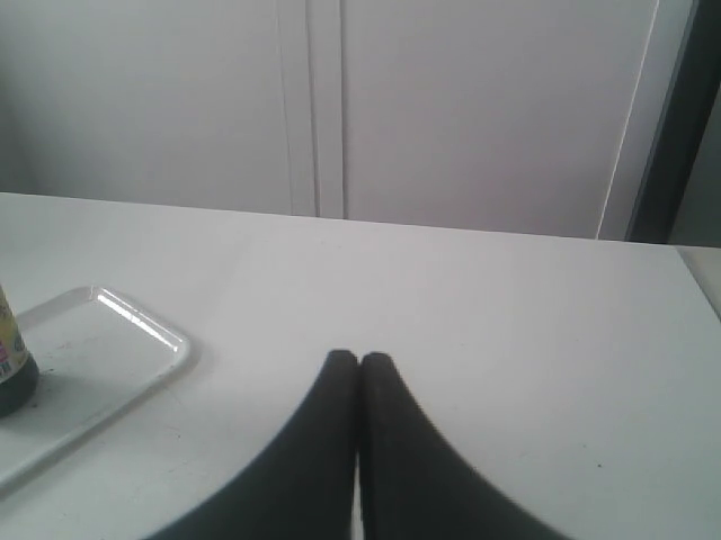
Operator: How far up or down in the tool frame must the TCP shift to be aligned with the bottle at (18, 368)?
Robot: Down 184 millimetres.
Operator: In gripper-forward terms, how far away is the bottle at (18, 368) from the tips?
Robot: 302 millimetres.
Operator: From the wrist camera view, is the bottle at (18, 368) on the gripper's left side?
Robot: Yes.
